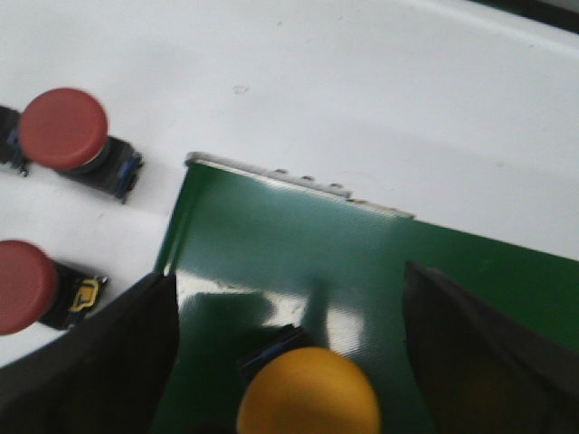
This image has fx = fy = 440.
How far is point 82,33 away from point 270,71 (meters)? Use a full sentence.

Point 82,33 and point 270,71 sit about 0.125 metres from each other.

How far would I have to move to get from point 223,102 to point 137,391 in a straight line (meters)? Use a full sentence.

Point 137,391 lies at a distance from point 223,102 of about 0.222 metres.

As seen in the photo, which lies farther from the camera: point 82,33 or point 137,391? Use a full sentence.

Depth comparison of point 82,33 and point 137,391: the farther is point 82,33.

